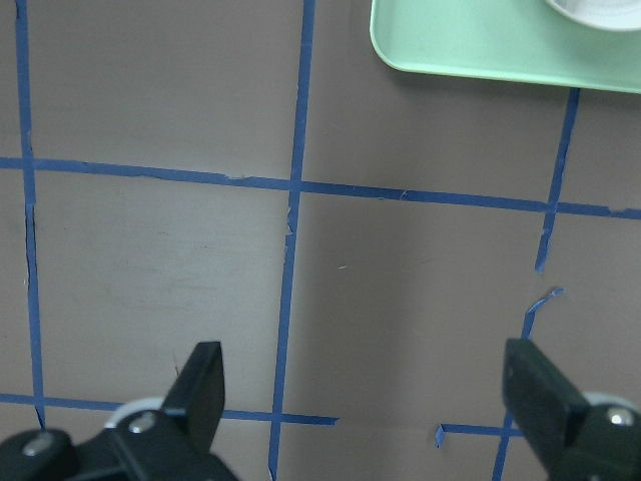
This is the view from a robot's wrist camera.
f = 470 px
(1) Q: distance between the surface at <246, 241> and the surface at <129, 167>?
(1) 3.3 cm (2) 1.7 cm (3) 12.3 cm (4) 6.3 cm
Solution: 3
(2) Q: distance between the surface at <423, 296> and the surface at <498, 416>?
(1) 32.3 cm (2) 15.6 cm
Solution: 2
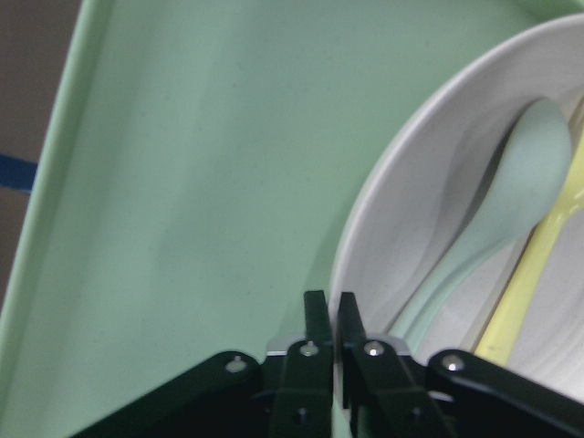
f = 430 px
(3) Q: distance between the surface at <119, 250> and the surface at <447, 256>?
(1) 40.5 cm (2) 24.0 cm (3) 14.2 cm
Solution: 3
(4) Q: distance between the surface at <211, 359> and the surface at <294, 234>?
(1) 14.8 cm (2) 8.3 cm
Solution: 2
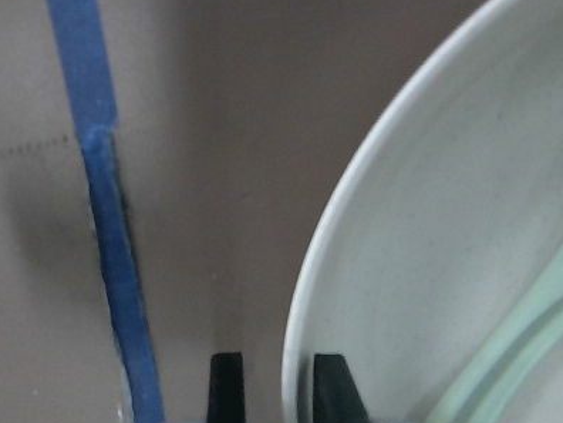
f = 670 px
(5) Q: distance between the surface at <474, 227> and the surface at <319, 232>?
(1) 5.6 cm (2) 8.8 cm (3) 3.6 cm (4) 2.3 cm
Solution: 3
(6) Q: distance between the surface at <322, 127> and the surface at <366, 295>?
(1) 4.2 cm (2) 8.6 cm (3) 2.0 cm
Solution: 1
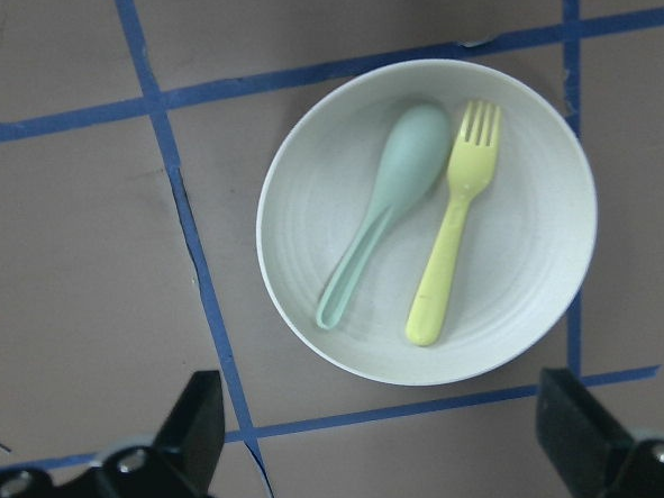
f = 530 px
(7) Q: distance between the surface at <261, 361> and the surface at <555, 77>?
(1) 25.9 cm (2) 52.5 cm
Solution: 1
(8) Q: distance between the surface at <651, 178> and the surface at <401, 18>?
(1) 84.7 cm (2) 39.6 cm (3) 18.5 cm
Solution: 3
